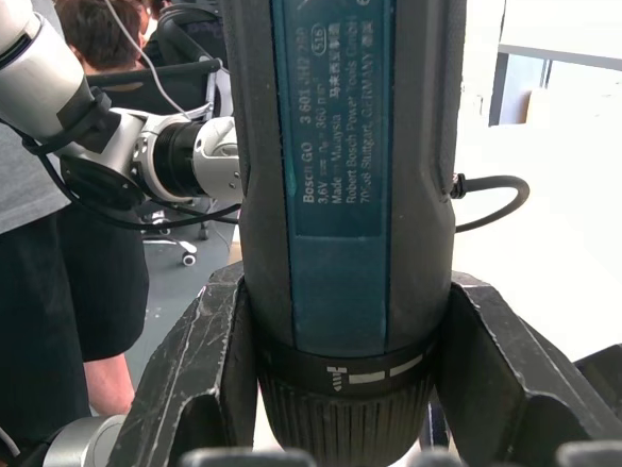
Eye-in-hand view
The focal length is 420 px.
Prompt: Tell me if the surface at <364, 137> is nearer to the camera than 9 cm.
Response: yes

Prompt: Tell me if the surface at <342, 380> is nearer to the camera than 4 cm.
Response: no

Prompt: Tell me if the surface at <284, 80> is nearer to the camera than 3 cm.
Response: no

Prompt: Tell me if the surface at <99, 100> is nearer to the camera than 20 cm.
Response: no

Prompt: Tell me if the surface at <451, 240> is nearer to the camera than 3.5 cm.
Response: no

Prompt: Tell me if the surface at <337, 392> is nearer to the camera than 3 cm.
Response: no

